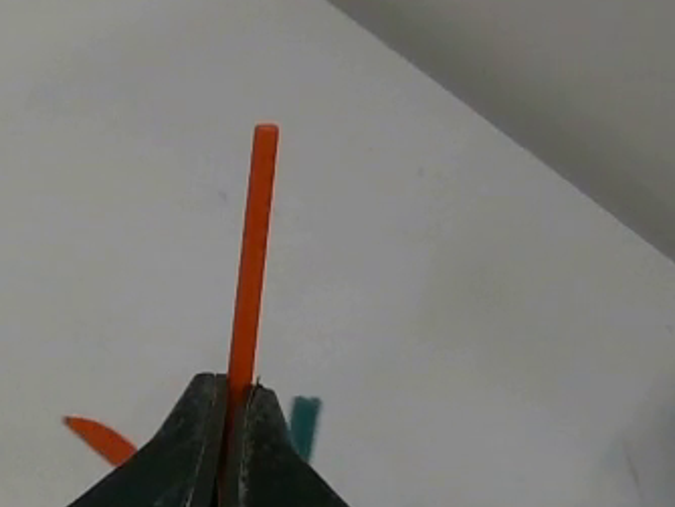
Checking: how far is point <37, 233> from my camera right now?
~19.4 inches
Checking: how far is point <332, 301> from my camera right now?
~21.2 inches
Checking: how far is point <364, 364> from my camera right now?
~20.1 inches
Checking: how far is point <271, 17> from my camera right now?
~29.7 inches
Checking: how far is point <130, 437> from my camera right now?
~16.5 inches
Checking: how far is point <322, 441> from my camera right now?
~18.1 inches
